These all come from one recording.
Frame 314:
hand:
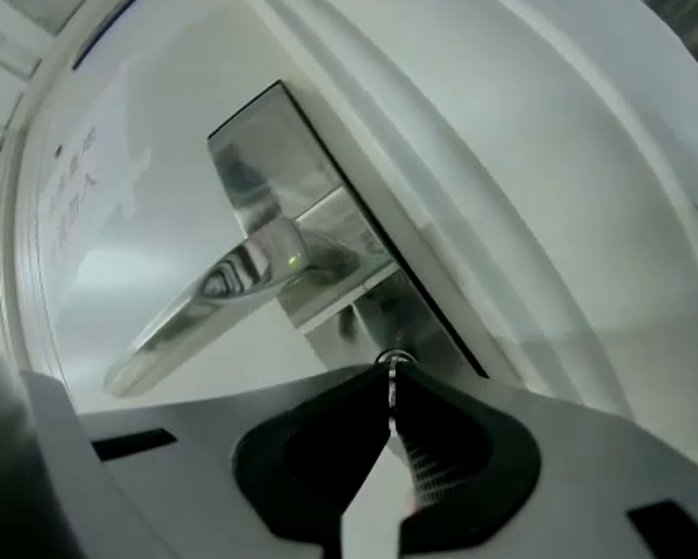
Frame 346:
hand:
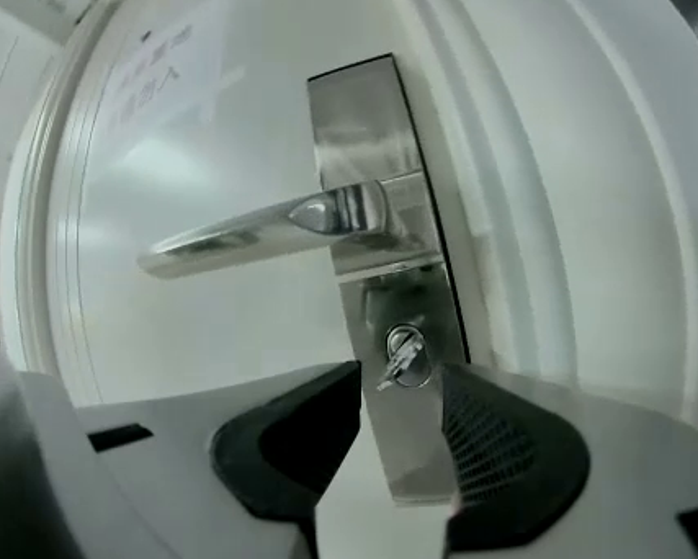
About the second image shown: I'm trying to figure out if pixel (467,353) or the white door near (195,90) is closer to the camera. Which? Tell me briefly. That would be pixel (467,353).
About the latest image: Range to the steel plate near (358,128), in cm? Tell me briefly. Roughly 14.2 cm from the viewpoint.
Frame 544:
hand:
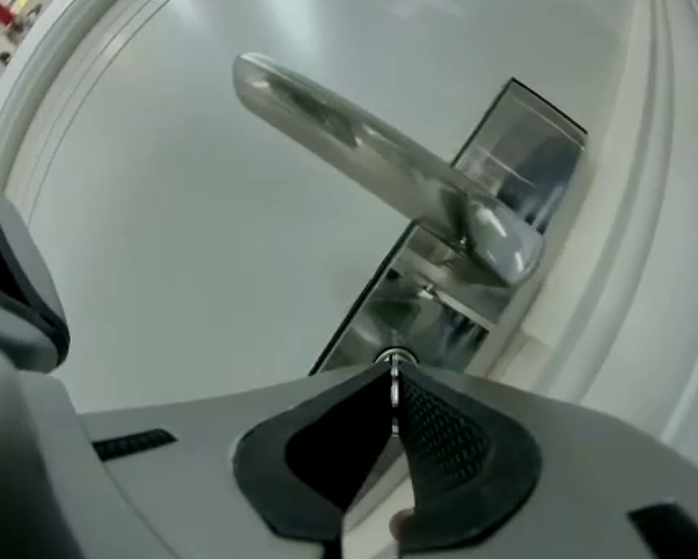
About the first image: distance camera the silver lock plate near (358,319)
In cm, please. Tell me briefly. Approximately 12.7 cm.
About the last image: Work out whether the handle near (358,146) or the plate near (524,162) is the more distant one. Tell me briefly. The plate lies farther out.
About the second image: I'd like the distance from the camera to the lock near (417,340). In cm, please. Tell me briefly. Its depth is about 13.6 cm.
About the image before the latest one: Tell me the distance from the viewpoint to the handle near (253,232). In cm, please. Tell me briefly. The handle near (253,232) sits about 9.6 cm away.
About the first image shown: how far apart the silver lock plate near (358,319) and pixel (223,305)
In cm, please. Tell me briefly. 6.6 cm
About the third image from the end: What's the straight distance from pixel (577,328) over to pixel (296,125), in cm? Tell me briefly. The distance is about 18.5 cm.
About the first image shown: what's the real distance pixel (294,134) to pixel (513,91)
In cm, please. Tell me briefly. I get 12.2 cm.
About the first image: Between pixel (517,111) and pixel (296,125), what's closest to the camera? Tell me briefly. That would be pixel (517,111).
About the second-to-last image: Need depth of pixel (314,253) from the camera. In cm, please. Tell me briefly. Looks like 16.4 cm.
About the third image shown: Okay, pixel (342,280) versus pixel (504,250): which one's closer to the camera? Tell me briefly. pixel (504,250)
